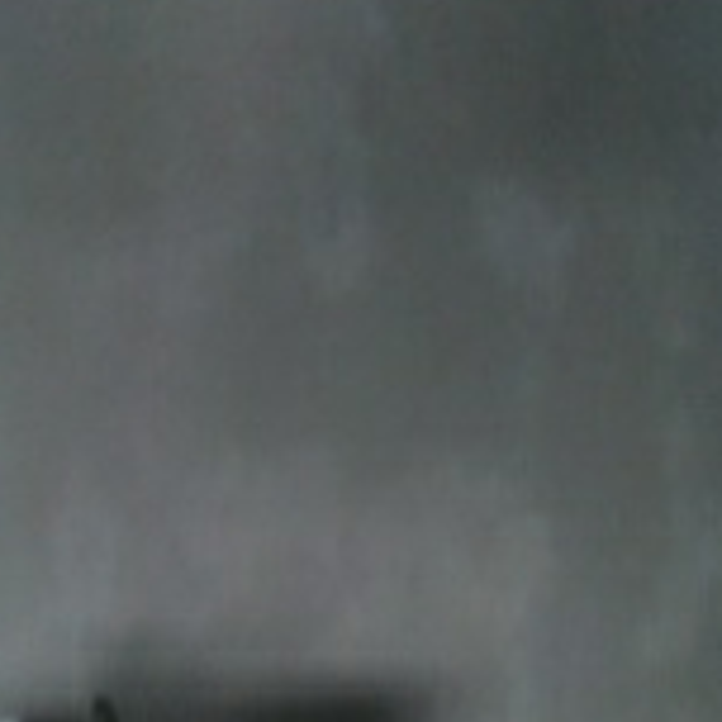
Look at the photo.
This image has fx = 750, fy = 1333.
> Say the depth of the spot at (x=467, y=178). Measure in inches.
4.5 inches.
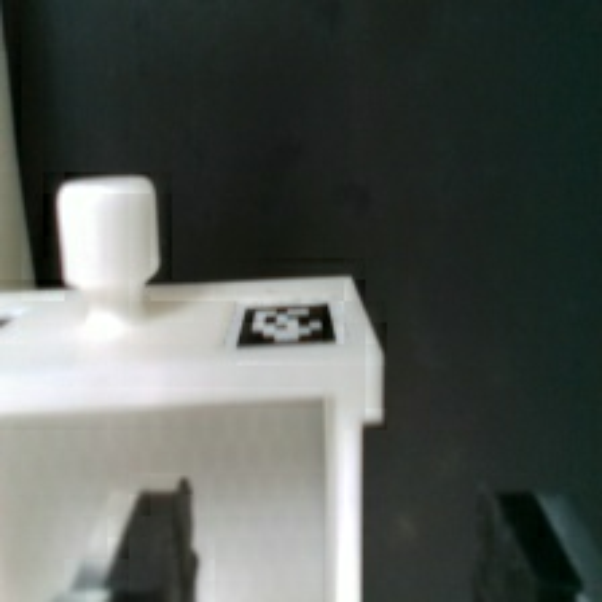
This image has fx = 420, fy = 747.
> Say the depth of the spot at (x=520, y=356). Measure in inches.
6.8 inches.
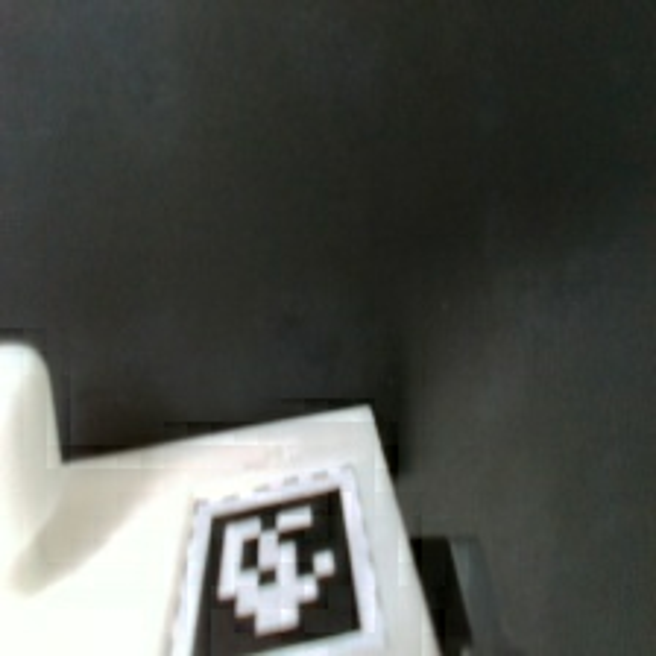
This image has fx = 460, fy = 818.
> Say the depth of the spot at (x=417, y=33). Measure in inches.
3.2 inches.
